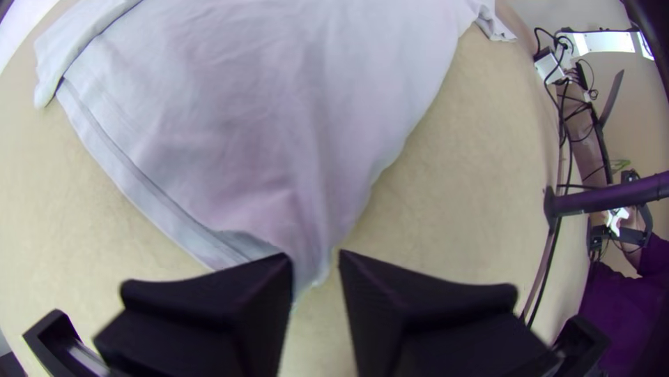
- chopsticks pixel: Not found.
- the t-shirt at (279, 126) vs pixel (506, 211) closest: The t-shirt at (279, 126).
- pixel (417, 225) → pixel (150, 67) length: 8 in.
